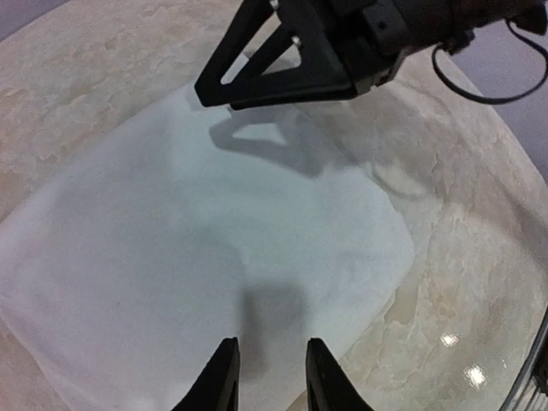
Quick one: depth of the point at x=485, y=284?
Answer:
22.9 centimetres
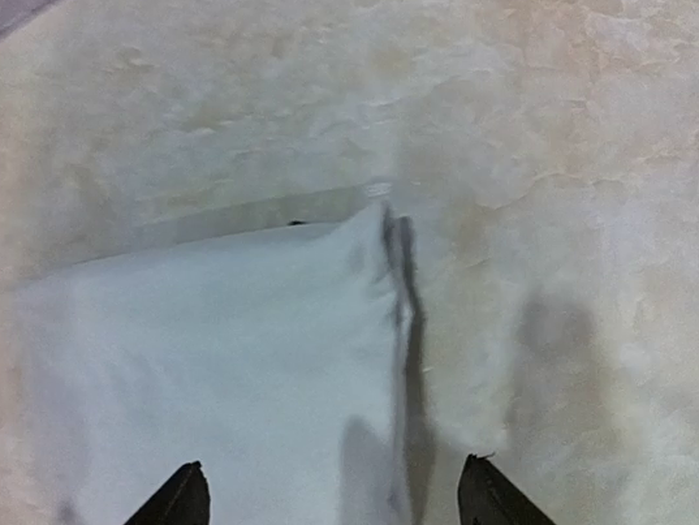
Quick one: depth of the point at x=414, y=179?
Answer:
22.6 centimetres
